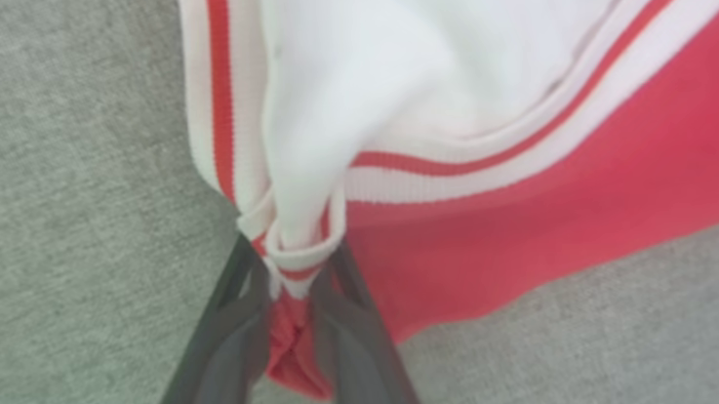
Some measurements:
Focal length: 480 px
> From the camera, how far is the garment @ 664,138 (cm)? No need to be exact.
approximately 11 centimetres
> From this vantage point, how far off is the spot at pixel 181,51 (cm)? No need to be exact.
approximately 9 centimetres
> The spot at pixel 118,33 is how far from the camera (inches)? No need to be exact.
approximately 3 inches
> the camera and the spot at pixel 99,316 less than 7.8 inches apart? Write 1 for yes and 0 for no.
1
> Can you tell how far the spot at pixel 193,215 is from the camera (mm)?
approximately 96 millimetres
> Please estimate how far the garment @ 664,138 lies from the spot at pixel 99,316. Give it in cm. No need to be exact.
approximately 13 centimetres
